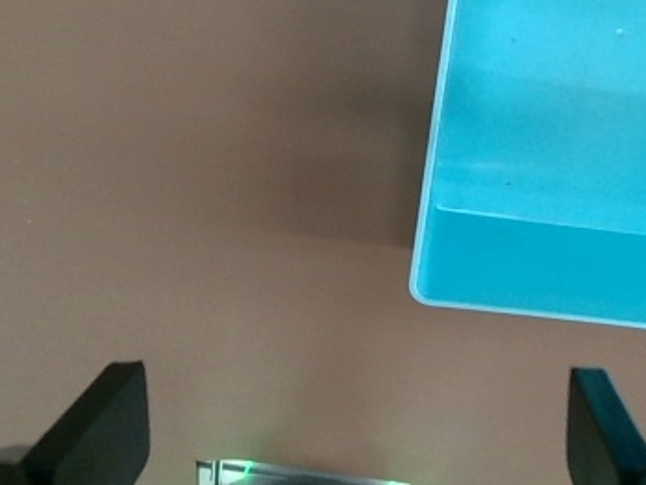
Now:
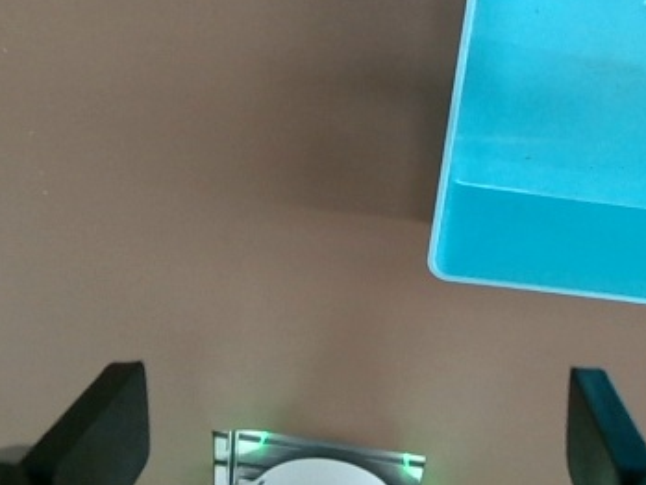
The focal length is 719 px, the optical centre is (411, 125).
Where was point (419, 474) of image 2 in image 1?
out of view
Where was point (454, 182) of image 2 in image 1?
[435, 207]
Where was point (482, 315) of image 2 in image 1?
[465, 340]
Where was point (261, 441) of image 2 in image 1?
[246, 471]
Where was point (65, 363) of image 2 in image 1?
[48, 394]
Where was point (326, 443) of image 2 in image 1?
[311, 472]
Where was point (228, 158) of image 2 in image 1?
[212, 186]
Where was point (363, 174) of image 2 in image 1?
[346, 201]
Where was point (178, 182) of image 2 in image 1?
[162, 210]
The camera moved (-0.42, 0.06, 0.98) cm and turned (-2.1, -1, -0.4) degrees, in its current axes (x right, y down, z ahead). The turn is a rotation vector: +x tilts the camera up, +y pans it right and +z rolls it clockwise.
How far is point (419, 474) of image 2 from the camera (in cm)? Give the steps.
Match in image 1: out of view, so can't triangulate
Depth by eye ≈ 66.9 cm
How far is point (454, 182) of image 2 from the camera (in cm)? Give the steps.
Match in image 1: (435, 207)
Lens distortion: small
Corrected for the turn = (435, 207) rotated by (2.1, 1, 0.4) degrees = (447, 181)
Parallax in x = 447 - 454 = -7 px, too small to triangulate
Depth by eye ≈ 53.0 cm
